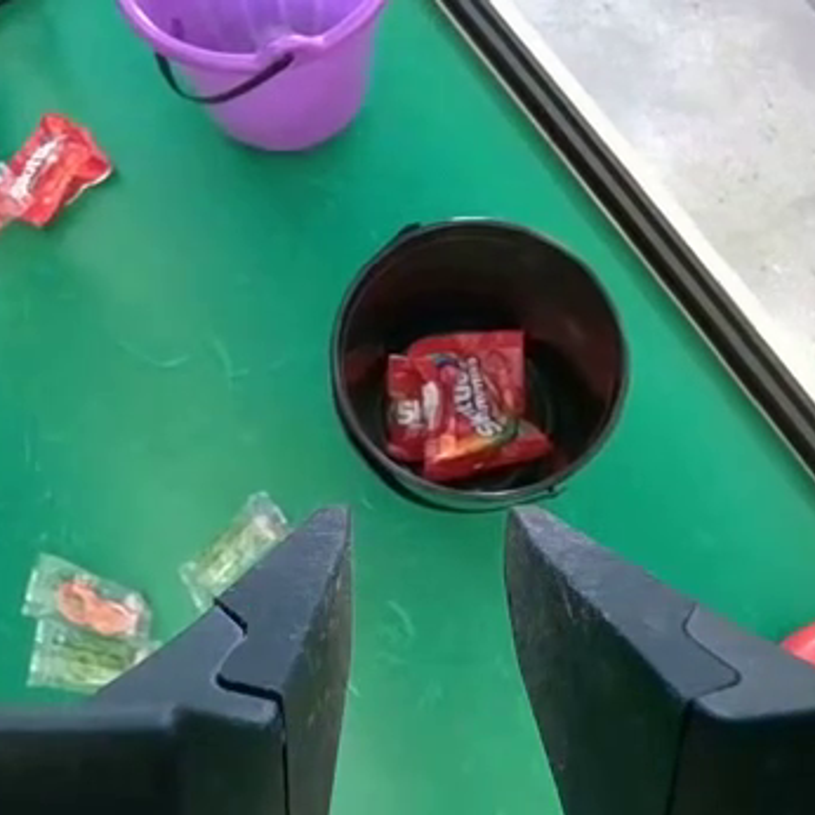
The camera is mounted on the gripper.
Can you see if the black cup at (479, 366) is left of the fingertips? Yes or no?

no

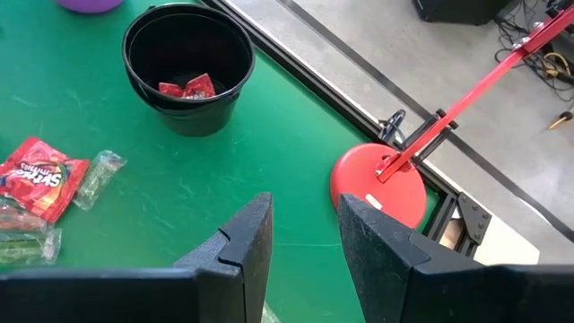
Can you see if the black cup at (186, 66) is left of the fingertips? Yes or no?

yes

